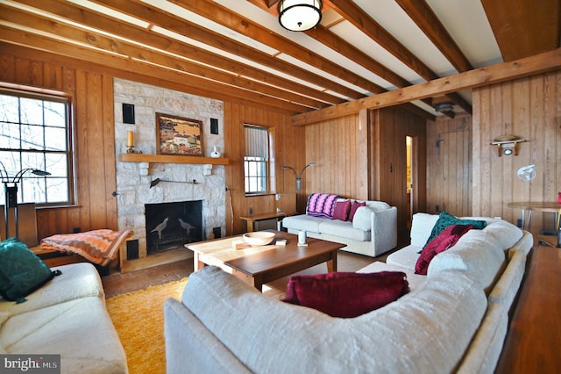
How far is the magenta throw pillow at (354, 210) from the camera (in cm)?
421.1
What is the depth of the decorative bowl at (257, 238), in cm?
267.8
